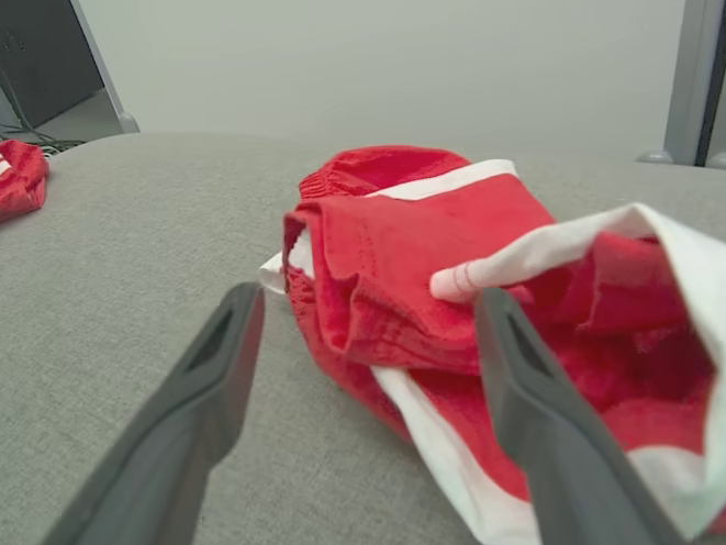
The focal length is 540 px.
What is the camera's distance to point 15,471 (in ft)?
0.710

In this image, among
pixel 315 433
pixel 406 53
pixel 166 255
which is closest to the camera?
pixel 315 433

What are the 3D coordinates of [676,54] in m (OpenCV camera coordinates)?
(0.325, -0.227, 0.545)

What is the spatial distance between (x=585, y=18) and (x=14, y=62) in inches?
80.22

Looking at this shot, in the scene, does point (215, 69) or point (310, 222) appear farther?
point (215, 69)

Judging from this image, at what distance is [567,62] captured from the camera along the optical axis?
60.1cm

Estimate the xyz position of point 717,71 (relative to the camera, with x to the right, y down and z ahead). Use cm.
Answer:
(36.9, -20.9, 54.3)

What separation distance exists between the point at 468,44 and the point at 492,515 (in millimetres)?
624

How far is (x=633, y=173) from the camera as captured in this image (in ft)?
1.124

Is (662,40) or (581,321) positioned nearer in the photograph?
(581,321)

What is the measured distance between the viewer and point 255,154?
18.72 inches

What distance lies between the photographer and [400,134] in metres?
0.773

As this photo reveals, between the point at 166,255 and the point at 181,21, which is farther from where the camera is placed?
the point at 181,21

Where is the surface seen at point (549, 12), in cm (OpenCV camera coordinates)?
(20.5, -28.7, 58.3)

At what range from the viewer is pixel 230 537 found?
0.176 metres

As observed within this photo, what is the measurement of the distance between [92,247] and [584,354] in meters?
0.322

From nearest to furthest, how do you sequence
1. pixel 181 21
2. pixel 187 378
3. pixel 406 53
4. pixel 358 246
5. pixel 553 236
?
pixel 187 378 < pixel 553 236 < pixel 358 246 < pixel 406 53 < pixel 181 21

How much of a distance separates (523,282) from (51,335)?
25.1cm

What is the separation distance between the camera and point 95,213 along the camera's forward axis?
16.08 inches

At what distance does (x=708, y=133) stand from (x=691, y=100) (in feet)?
0.152

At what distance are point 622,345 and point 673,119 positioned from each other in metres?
0.542

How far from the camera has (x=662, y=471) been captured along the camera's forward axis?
0.108 meters

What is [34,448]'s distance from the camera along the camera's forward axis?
0.223 m
